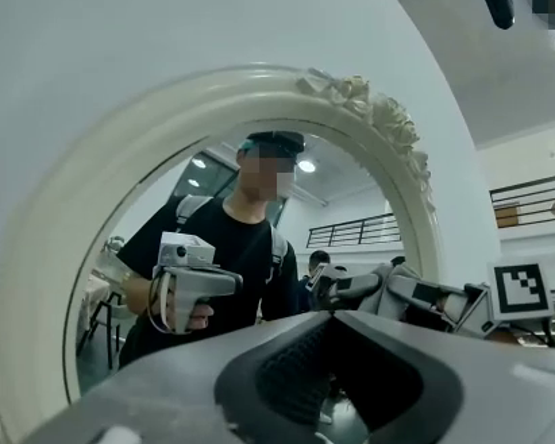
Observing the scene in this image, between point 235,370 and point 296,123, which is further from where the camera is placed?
point 296,123

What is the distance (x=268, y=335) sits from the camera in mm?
85

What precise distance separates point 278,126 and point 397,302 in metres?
0.273

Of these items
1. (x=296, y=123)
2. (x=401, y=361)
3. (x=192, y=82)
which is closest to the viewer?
(x=401, y=361)

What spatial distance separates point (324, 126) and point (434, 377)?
0.855 ft

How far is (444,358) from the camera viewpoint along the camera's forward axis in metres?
0.047

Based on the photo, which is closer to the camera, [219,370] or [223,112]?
[219,370]

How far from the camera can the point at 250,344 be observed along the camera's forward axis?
78 mm

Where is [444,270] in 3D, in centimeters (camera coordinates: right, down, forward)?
(29.4, 9.5, 28.5)

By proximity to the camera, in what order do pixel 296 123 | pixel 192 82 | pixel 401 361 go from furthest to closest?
1. pixel 296 123
2. pixel 192 82
3. pixel 401 361

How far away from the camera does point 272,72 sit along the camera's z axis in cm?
17.2

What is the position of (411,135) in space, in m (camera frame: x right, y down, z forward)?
(0.195, -0.130, 0.244)

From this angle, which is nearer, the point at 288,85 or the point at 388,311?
the point at 288,85

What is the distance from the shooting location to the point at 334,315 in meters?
0.099

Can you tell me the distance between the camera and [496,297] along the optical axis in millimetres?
121

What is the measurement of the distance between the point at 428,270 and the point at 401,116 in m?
0.266

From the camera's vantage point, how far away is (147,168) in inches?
5.70

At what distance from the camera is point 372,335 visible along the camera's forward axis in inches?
2.93

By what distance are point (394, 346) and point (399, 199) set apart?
0.306 m

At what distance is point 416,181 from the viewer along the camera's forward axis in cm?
27.3

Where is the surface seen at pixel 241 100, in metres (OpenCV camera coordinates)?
(-0.034, -0.100, 0.157)

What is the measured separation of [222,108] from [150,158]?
0.065 metres
